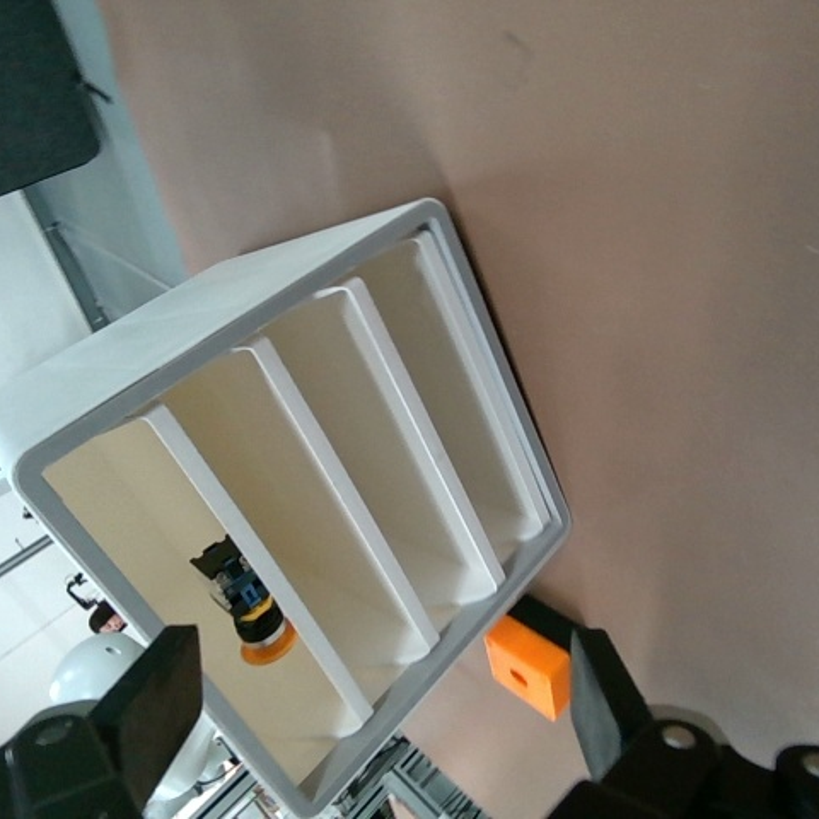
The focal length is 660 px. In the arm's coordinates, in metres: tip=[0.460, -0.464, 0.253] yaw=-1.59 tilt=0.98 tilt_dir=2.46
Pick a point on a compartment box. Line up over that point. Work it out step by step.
Compartment box: at (374, 726)
Where the gripper would land: (789, 244)
Offset right in the picture ≈ -0.078 m
Offset up in the picture ≈ -0.293 m
Picture right, in the arm's axes = (cos(yaw), sin(yaw)) = (cos(-1.59), sin(-1.59)) = (-0.019, -1.000)
Picture up, in the arm's axes = (-sin(yaw), cos(yaw)) = (1.000, -0.019)
Move = offset right × picture right + offset up × picture up = -0.078 × (-0.019, -1.000) + (-0.293) × (1.000, -0.019) = (-0.292, 0.084) m
New position = tip + move = (0.460, -0.464) + (-0.292, 0.084) = (0.168, -0.380) m
Length of the move = √((-0.292)² + 0.084²) = 0.304 m
Lined up before moving (within 0.02 m)? 0.304 ≥ 0.02, so no
